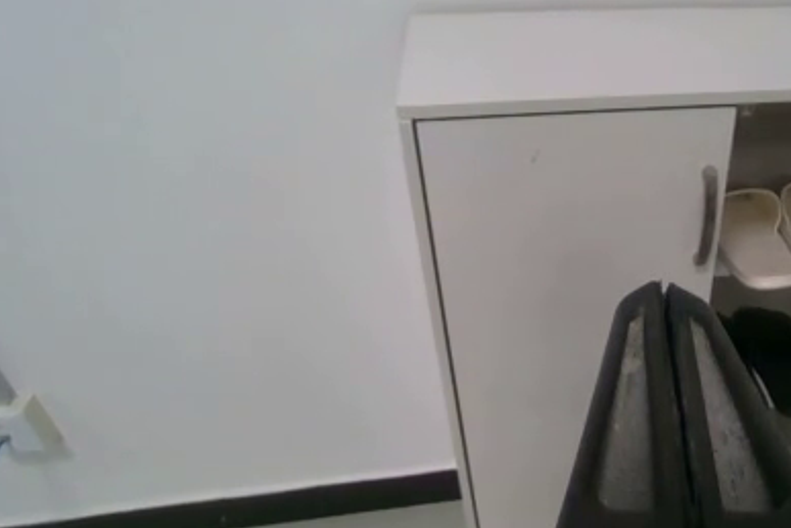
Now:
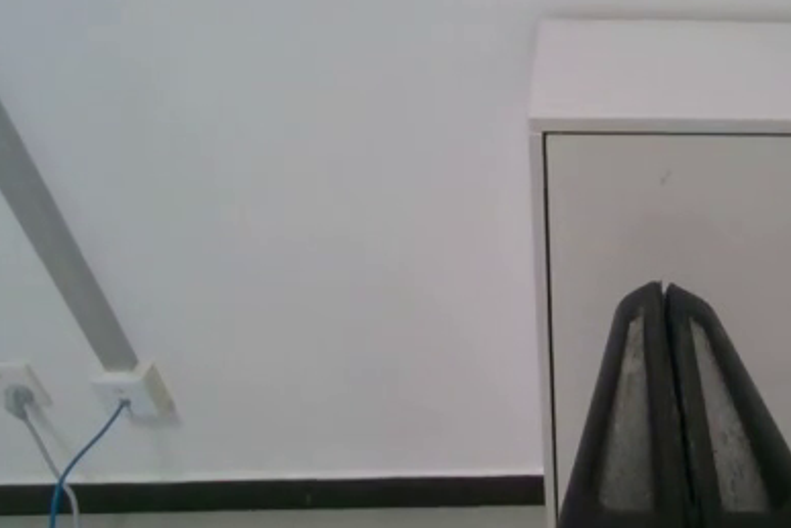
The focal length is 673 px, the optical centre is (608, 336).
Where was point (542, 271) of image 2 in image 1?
[425, 255]
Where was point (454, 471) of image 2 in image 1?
[372, 475]
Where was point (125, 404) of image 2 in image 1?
[5, 440]
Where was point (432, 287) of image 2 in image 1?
[329, 290]
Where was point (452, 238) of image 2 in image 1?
[344, 238]
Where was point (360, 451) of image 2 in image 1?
[272, 464]
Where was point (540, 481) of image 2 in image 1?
[454, 476]
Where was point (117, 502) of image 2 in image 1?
out of view
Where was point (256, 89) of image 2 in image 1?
[120, 98]
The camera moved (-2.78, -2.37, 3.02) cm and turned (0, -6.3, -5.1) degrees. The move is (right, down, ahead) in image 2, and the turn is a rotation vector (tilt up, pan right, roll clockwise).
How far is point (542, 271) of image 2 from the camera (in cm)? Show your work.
In image 1: (425, 255)
Lens distortion: small
Without the rotation = (425, 255) rotated by (0, 6.3, 5.1) degrees = (510, 244)
Shift in x = 510 - 542 = -32 px
Pixels from centre = 510 - 608 = -98 px
Depth = (focal length × move right - pixels from centre × move ahead) / shift = (673 × (-2.78) - (-98) × 3.02) / (-32) = (-1870.94 - (-295.96)) / (-32) = -1574.98 / (-32) = 49.2 cm
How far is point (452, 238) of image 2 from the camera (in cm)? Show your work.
In image 1: (344, 238)
Lens distortion: small
Without the rotation = (344, 238) rotated by (0, 6.3, 5.1) degrees = (435, 222)
Shift in x = 435 - 452 = -17 px
Pixels from centre = 435 - 608 = -173 px
Depth = (focal length × move right - pixels from centre × move ahead) / shift = (673 × (-2.78) - (-173) × 3.02) / (-17) = (-1870.94 - (-522.46)) / (-17) = -1348.48 / (-17) = 79.3 cm
